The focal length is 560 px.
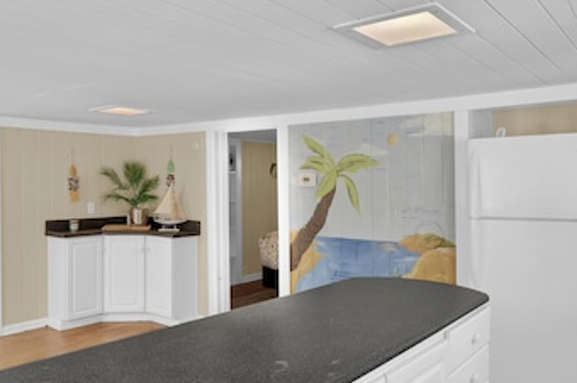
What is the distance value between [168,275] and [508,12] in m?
4.25

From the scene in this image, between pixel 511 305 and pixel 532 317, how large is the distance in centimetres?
13

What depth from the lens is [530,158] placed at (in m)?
3.40

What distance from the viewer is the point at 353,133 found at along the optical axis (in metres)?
4.55

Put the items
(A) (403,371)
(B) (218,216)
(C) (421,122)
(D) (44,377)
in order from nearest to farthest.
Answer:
(D) (44,377) → (A) (403,371) → (C) (421,122) → (B) (218,216)

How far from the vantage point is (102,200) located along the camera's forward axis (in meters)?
6.06

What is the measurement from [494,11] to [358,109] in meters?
2.47

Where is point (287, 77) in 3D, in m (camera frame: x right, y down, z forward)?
(-0.01, -0.66, 3.21)

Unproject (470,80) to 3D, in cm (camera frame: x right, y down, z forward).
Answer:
(109, -67, 335)

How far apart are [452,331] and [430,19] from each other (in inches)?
46.9

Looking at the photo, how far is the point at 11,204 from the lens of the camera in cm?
526

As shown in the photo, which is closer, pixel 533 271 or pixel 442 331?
pixel 442 331

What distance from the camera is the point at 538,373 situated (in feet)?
11.4

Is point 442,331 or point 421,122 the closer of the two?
point 442,331

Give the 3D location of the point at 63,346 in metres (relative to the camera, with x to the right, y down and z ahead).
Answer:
(-1.95, 1.34, 4.85)

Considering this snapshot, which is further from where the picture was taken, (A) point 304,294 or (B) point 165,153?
(B) point 165,153

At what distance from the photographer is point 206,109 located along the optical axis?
460cm

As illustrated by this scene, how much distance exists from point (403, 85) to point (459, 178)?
2.84ft

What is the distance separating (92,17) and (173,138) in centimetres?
388

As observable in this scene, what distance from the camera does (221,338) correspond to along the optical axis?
5.97ft

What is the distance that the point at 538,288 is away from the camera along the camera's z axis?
3446 mm

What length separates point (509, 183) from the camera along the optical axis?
3488 millimetres

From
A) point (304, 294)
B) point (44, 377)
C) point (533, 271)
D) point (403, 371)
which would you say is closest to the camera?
point (44, 377)
